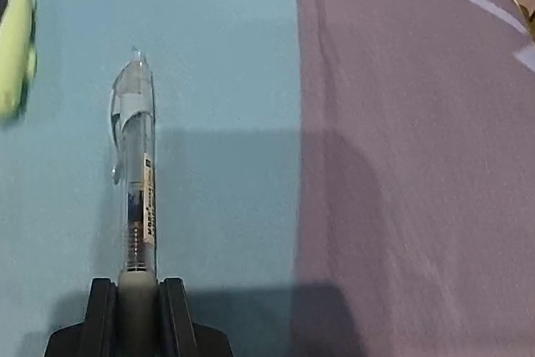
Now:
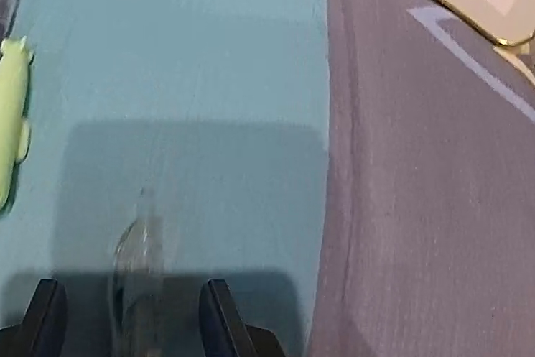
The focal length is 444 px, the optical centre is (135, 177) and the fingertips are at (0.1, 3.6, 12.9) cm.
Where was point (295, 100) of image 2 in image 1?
[266, 22]
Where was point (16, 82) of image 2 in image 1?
[23, 21]
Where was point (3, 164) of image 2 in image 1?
[13, 77]
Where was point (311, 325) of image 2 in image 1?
[297, 239]
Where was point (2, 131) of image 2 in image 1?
[12, 54]
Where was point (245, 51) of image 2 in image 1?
out of view
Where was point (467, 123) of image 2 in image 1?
[437, 27]
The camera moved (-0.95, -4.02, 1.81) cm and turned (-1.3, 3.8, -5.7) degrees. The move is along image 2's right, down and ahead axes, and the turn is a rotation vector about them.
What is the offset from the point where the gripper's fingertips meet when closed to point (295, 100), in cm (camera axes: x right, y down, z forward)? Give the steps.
Same point in image 1: (266, 22)
Lens distortion: too large to triangulate
Depth by eye ≈ 15.9 cm
Right of the camera ≈ 6.1 cm
Down from the camera ≈ -2.9 cm
From the fingertips = (right, down, depth) - fingertips = (6.1, -2.9, 15.9) - (0.1, 3.6, 12.9) = (6.0, -6.5, 3.0) cm
Is that point where the fingertips would close? no
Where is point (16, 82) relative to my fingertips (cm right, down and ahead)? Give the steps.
Same point in image 1: (23, 21)
Lens distortion: too large to triangulate
Depth by eye ≈ 14.6 cm
Right of the camera ≈ -4.1 cm
Down from the camera ≈ -3.2 cm
From the fingertips = (right, down, depth) - fingertips = (-4.1, -3.2, 14.6) - (0.1, 3.6, 12.9) = (-4.2, -6.8, 1.7) cm
Is that point where the fingertips would close? no
